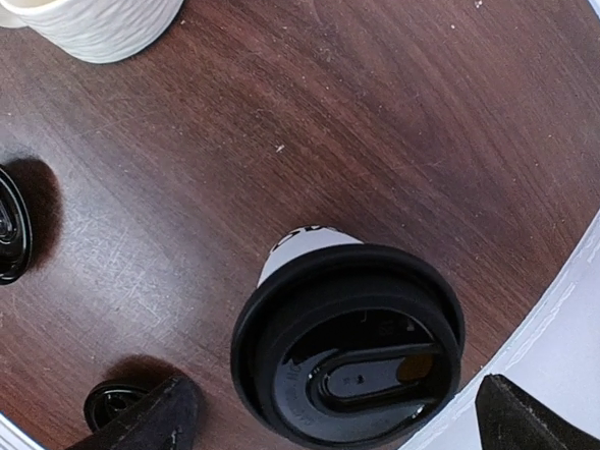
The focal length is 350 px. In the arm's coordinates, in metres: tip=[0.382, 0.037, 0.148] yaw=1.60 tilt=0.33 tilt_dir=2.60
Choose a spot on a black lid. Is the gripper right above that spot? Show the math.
Black lid: pixel (347, 347)
Spot straight below the gripper: (329, 382)
Offset right in the picture ≈ 0.005 m
Offset up in the picture ≈ 0.013 m
Picture right, in the arm's axes = (cos(yaw), sin(yaw)) = (cos(1.60), sin(1.60)) = (-0.029, 1.000)
Picture up, in the arm's axes = (-sin(yaw), cos(yaw)) = (-1.000, -0.029)
Move = offset right * picture right + offset up * picture up = 0.005 * (-0.029, 1.000) + 0.013 * (-1.000, -0.029) = (-0.013, 0.005) m
New position = tip + move = (0.382, 0.037) + (-0.013, 0.005) = (0.369, 0.042) m
Length of the move = sqrt((-0.013)^2 + 0.005^2) = 0.014 m
Lined up (within 0.02 m)? 0.014 < 0.02, so yes
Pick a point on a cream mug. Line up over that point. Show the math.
Cream mug: pixel (100, 19)
Spot straight below the gripper: (329, 382)
Offset right in the picture ≈ -0.103 m
Offset up in the picture ≈ 0.150 m
Picture right, in the arm's axes = (cos(yaw), sin(yaw)) = (cos(1.60), sin(1.60)) = (-0.029, 1.000)
Picture up, in the arm's axes = (-sin(yaw), cos(yaw)) = (-1.000, -0.029)
Move = offset right * picture right + offset up * picture up = -0.103 * (-0.029, 1.000) + 0.150 * (-1.000, -0.029) = (-0.147, -0.107) m
New position = tip + move = (0.382, 0.037) + (-0.147, -0.107) = (0.235, -0.070) m
Length of the move = sqrt((-0.147)^2 + (-0.107)^2) = 0.182 m
Already lined up (within 0.02 m)? 0.182 >= 0.02, so no
